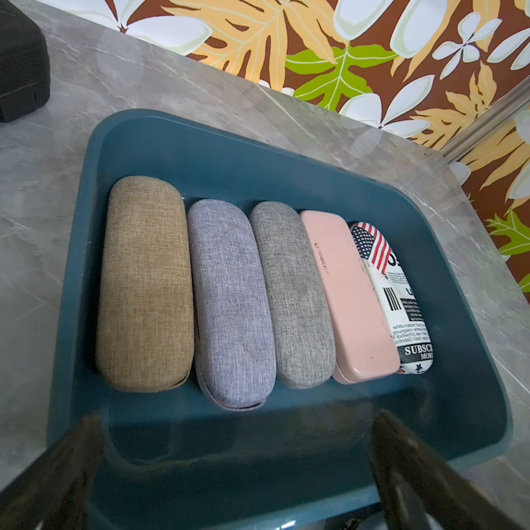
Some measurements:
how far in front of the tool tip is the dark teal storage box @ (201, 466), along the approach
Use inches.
Something like 2.1 inches.
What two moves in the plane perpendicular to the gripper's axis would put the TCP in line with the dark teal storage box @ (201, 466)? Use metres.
The gripper should go 0.023 metres to the left and 0.112 metres down.
